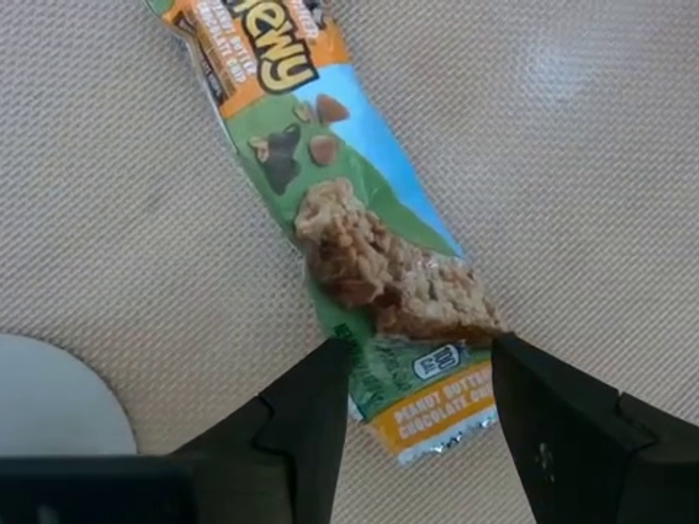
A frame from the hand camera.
[request] Find the distance between the orange-green bar at <340, 240> and the camera.
[reply] approx. 10.5 centimetres
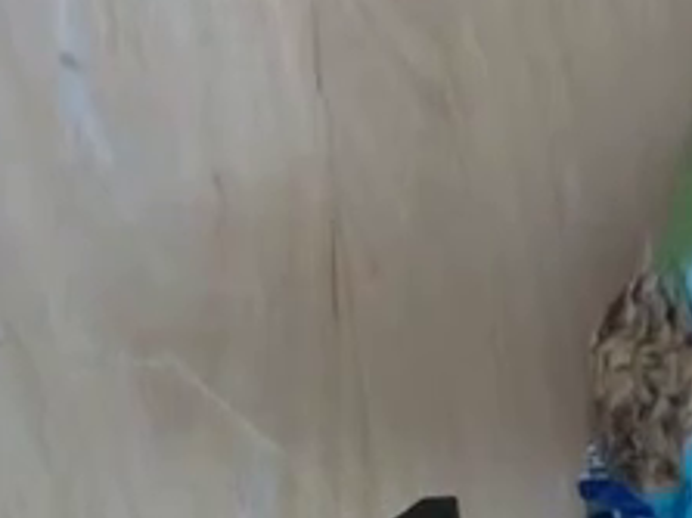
[request] Find the distance between point <20, 308> and the camera.
[reply] approx. 12.7 centimetres
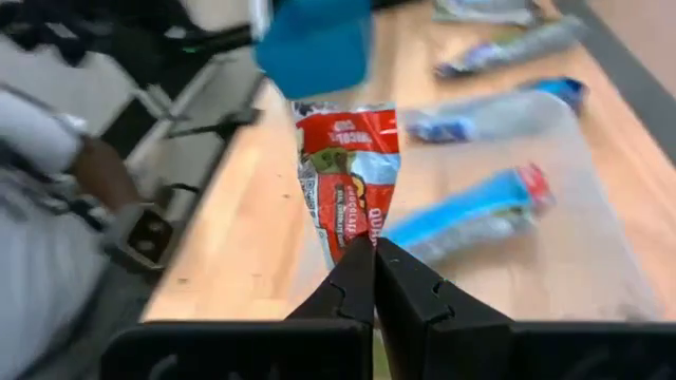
[request] Find the distance between the red-wrapped granola bar at <349, 179> and the camera.
[reply] approx. 10.2 centimetres
